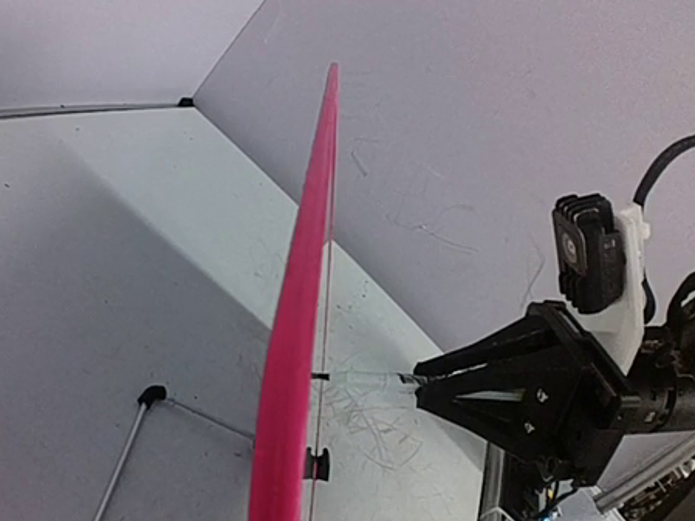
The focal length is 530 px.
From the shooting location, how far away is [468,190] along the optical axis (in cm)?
80.8

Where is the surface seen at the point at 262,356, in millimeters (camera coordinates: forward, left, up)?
(519, 85, -96)

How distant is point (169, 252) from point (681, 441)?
90.4 cm

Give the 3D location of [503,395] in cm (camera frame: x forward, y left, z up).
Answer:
(27.6, -8.7, -7.2)

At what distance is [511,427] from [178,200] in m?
0.489

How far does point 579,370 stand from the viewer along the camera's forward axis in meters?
0.248

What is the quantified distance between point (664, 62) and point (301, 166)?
2.014ft

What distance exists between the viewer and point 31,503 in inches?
9.95

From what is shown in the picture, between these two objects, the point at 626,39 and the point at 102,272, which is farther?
the point at 626,39

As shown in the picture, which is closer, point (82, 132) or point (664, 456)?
point (82, 132)

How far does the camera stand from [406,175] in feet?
2.724

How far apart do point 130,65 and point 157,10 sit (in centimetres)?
9.5

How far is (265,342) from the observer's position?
539 mm

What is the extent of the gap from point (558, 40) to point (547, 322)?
60.8 cm

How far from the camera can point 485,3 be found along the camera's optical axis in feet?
2.412

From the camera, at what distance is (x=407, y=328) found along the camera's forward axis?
81.6 cm

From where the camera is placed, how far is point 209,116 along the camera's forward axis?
90.2 cm

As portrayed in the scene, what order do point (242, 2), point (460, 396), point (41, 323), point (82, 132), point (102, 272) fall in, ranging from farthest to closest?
point (242, 2), point (82, 132), point (102, 272), point (41, 323), point (460, 396)

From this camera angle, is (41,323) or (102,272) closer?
(41,323)

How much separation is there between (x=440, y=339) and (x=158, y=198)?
0.512m

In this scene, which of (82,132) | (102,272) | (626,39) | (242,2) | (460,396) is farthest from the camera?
(242,2)

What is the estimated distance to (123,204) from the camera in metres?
0.536

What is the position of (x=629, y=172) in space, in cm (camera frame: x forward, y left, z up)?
(73.0, -43.5, 13.8)
